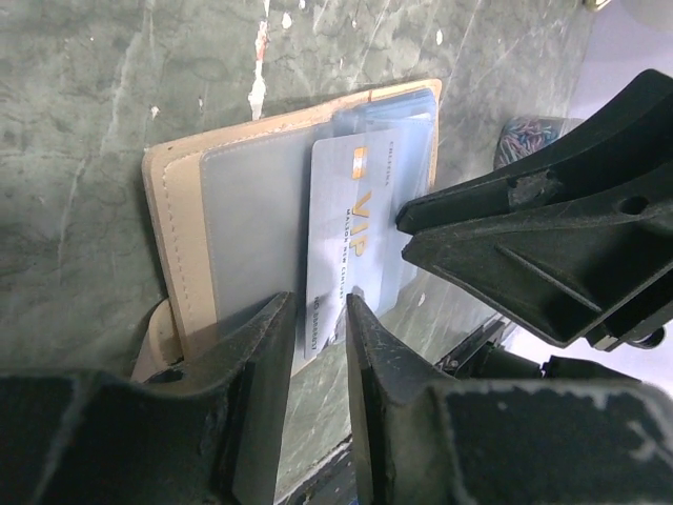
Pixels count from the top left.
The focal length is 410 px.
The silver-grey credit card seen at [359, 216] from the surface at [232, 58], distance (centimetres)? Approximately 7.3 cm.
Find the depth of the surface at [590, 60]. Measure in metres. Approximately 0.609 m.
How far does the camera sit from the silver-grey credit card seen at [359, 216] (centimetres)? Approximately 16.1 cm.
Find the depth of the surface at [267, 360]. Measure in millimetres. Approximately 94 mm.
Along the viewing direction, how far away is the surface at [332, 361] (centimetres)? Approximately 20.2 cm.
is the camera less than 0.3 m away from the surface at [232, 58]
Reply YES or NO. YES.
